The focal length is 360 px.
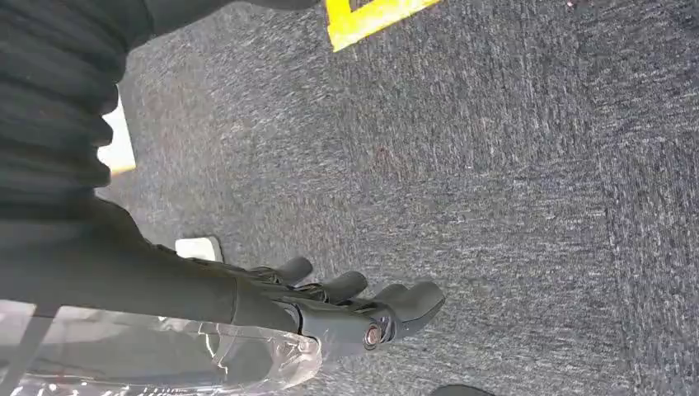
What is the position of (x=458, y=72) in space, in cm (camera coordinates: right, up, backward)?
(19.7, 23.3, -64.4)

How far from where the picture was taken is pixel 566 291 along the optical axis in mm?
619

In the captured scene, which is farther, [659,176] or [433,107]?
[433,107]

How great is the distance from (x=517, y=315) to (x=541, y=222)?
19.1 centimetres

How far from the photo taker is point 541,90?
578 millimetres

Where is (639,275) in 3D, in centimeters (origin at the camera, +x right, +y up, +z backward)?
(45.6, -11.7, -55.6)

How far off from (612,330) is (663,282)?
112 millimetres

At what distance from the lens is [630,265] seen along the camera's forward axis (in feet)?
1.837

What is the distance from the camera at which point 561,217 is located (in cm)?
60.0

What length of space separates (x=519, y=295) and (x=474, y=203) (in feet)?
0.630

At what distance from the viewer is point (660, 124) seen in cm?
50.6

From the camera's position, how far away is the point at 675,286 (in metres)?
0.535

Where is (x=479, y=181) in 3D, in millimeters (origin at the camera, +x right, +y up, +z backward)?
(241, 35, -664)

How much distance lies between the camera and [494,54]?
60.5cm

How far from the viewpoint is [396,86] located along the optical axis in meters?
0.714

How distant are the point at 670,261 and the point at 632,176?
13.9cm

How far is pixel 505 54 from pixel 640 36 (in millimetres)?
178

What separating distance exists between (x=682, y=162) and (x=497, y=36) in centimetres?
33.0

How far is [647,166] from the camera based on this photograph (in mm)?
524
